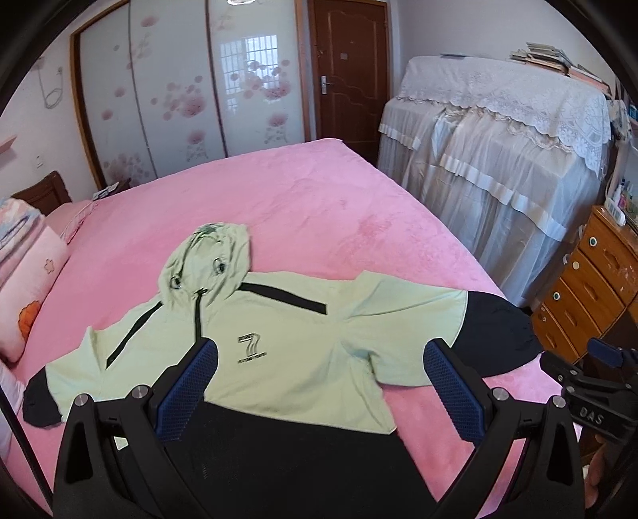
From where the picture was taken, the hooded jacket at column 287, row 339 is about 16 inches away.
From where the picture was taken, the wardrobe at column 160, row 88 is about 51 inches away.
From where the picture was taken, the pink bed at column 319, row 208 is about 29 inches away.
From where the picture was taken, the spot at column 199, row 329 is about 17 inches away.
